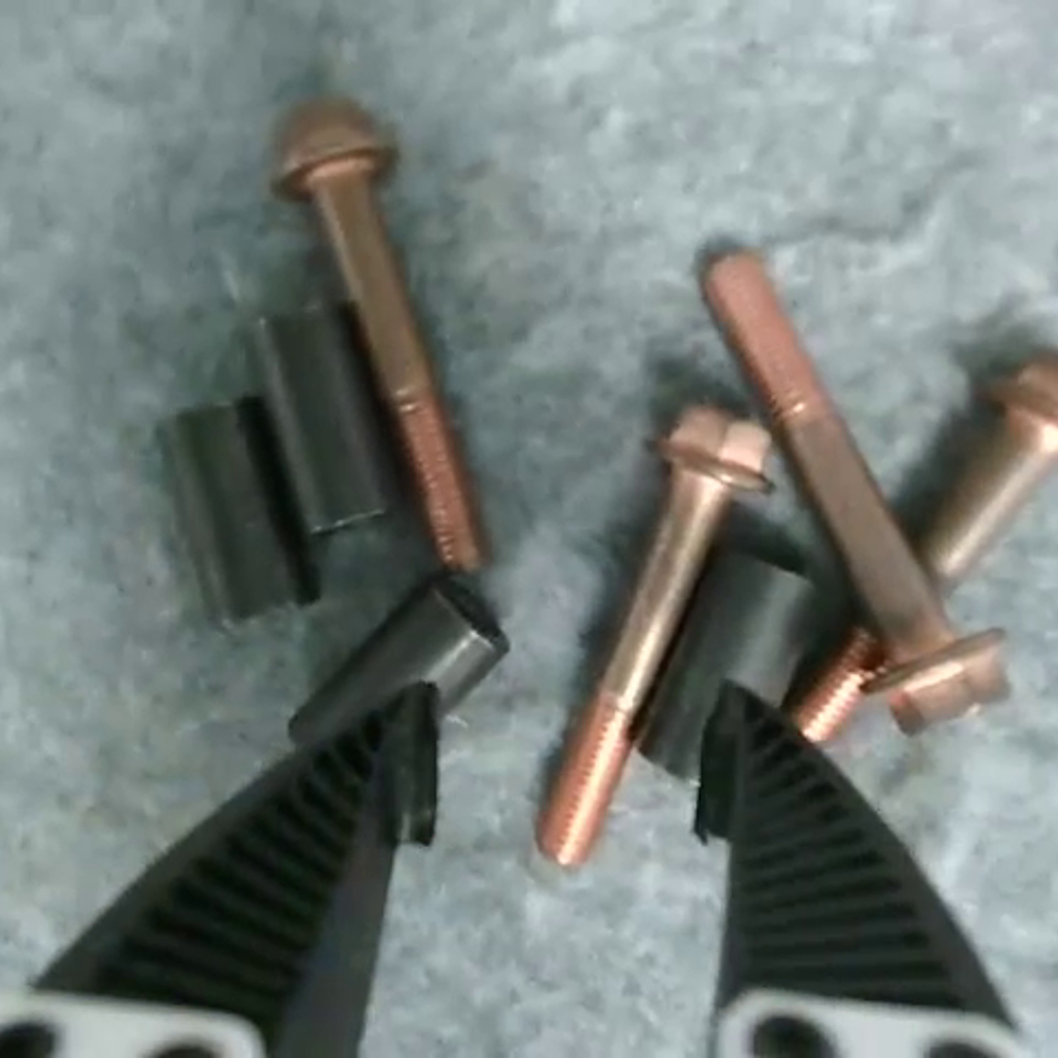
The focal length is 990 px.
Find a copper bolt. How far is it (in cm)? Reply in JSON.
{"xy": [713, 450], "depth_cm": 14.4}
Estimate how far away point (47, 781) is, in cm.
17.3
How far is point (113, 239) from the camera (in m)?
0.170
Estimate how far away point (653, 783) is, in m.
0.159
